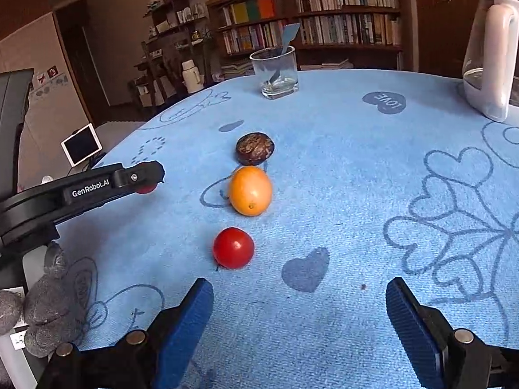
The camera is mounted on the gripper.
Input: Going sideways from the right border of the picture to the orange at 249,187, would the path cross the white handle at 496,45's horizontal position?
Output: yes
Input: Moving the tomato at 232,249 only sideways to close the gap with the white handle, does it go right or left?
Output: right
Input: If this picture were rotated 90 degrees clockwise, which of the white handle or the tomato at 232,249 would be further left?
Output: the tomato
